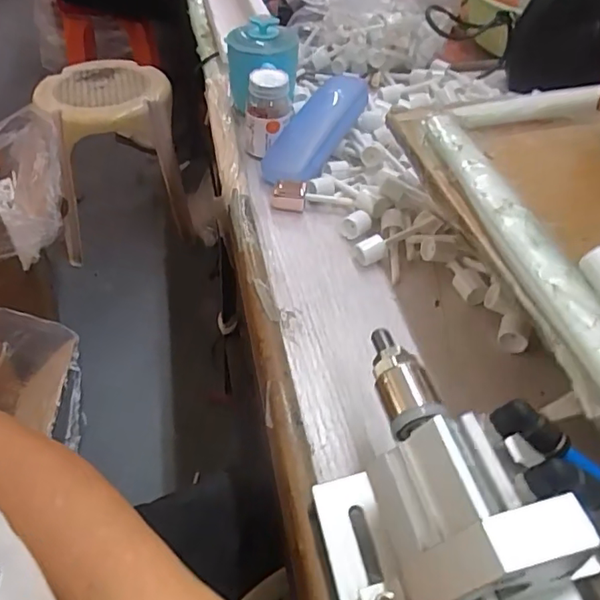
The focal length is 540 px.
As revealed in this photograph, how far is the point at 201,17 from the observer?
934 millimetres

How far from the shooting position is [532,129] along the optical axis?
41.2 cm

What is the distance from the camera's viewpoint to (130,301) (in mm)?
1389

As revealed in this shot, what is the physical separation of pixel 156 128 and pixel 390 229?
3.187 ft

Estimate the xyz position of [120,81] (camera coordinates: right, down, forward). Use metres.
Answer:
(-0.453, -0.553, 1.293)

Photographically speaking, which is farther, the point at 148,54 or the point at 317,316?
the point at 148,54

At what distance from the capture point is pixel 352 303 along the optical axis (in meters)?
0.42

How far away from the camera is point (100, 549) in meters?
0.24

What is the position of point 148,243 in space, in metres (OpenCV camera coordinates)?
(-0.438, -0.163, 1.516)

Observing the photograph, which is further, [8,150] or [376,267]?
[8,150]

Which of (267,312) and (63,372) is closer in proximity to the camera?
(267,312)

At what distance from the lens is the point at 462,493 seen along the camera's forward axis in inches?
9.07

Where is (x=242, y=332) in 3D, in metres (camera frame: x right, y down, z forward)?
(-0.106, 0.057, 0.979)

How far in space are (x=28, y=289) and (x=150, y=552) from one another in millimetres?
857

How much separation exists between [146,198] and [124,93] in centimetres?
54.1

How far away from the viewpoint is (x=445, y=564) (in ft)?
0.74

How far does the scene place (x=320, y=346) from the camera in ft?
1.31

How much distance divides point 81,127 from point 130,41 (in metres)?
1.03

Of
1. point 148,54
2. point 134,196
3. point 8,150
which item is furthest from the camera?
point 148,54

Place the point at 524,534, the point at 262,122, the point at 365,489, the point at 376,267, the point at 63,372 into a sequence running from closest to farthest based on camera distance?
the point at 524,534, the point at 365,489, the point at 376,267, the point at 262,122, the point at 63,372

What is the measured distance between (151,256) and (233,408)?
1.872ft

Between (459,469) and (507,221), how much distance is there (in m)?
0.15

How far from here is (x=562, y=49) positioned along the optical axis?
675mm
